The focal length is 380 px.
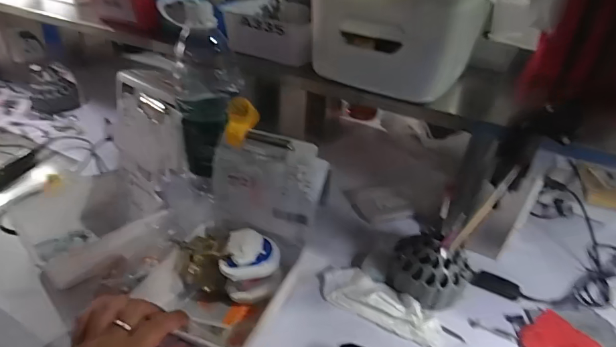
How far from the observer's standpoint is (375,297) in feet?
1.644

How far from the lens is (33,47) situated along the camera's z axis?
0.960 m

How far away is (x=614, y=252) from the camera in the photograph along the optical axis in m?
0.608

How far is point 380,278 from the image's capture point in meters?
0.530

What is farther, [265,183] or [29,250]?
[29,250]

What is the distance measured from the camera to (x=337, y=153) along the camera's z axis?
2.613ft

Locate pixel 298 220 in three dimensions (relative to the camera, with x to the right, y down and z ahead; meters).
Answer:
(-0.011, 0.059, 0.479)

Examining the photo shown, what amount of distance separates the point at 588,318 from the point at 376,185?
36.4cm

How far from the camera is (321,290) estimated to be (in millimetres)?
512

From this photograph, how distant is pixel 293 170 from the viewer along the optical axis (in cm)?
46.5

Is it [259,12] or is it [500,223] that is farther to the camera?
[259,12]

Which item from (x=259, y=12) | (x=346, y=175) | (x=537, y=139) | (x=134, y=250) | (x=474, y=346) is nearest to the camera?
(x=537, y=139)

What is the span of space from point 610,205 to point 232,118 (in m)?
0.658

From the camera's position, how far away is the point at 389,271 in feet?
1.743

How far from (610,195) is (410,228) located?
34.0cm

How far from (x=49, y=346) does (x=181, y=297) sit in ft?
0.487

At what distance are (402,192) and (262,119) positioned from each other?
0.281 metres

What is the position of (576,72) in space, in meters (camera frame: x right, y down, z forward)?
(0.264, -0.100, 0.372)

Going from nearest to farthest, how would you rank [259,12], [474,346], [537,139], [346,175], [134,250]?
[537,139], [474,346], [134,250], [259,12], [346,175]

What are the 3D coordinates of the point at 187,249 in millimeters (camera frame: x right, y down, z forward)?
(-155, 98, 487)

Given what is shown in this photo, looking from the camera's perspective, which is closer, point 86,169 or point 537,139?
point 537,139

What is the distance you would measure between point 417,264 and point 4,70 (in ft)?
3.658

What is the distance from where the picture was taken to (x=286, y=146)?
0.469m
